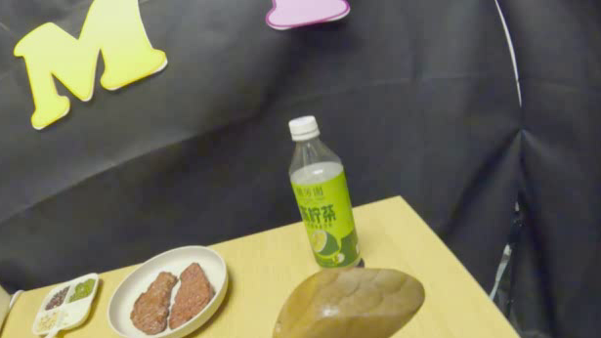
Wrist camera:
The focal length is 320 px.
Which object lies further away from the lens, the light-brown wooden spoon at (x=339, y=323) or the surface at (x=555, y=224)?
The surface at (x=555, y=224)
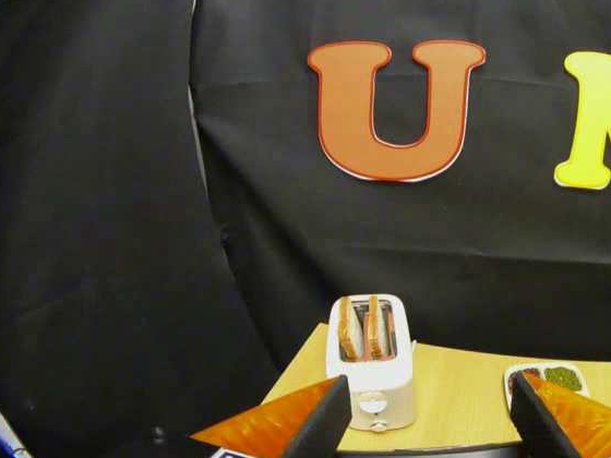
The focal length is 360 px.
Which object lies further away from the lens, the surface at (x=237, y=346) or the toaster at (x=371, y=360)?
The surface at (x=237, y=346)
